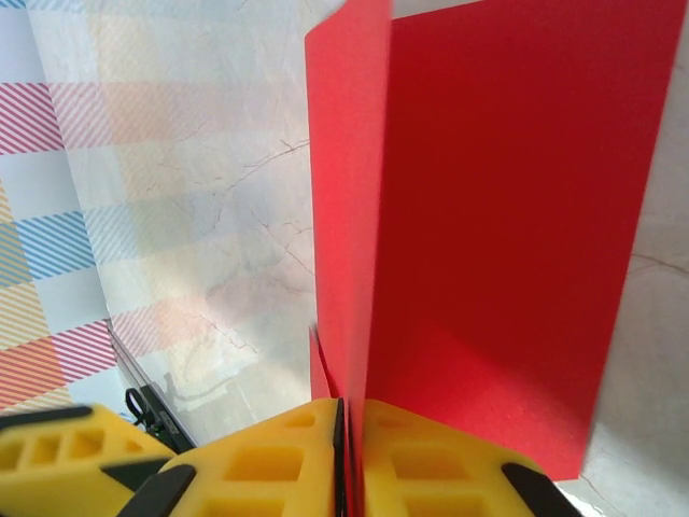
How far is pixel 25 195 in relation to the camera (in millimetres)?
569

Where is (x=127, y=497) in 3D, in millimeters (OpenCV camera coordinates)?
(-65, 73, 128)

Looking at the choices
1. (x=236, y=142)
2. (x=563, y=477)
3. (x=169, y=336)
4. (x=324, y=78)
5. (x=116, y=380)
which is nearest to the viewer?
(x=563, y=477)

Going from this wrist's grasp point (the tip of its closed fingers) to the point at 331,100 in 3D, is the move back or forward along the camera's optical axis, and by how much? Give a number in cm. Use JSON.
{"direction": "forward", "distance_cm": 2.7}

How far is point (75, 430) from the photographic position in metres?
0.144

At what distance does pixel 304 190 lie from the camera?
14.7 centimetres

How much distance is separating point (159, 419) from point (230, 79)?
405mm

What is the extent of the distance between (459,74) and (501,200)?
2.6 cm

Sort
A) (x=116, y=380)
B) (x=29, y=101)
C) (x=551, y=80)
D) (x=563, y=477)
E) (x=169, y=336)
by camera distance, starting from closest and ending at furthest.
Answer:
(x=551, y=80), (x=563, y=477), (x=169, y=336), (x=29, y=101), (x=116, y=380)

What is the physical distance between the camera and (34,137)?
0.562m

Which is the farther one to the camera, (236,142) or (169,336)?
(169,336)

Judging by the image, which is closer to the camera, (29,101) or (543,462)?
(543,462)

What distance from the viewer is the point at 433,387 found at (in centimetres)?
10.5

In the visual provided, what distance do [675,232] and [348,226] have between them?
0.076 meters

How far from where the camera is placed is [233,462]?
0.066 m

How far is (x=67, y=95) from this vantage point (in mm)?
440

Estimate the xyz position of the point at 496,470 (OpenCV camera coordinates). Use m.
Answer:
(0.023, 0.030, 0.060)

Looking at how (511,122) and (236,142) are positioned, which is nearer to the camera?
(511,122)

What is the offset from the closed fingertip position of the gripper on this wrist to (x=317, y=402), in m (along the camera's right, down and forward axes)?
(-0.006, -0.006, -0.007)

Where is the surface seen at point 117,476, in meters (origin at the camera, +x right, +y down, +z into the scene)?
(-0.069, 0.068, 0.131)

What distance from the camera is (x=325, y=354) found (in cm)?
15.9

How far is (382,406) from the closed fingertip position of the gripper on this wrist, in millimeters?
14

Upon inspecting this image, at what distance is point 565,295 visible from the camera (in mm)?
83

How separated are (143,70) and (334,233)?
0.603ft

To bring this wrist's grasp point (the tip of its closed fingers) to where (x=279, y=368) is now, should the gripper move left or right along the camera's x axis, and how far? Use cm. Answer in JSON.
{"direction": "left", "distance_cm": 3.0}

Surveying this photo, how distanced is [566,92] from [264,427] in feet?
0.259

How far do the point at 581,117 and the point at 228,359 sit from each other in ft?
0.750
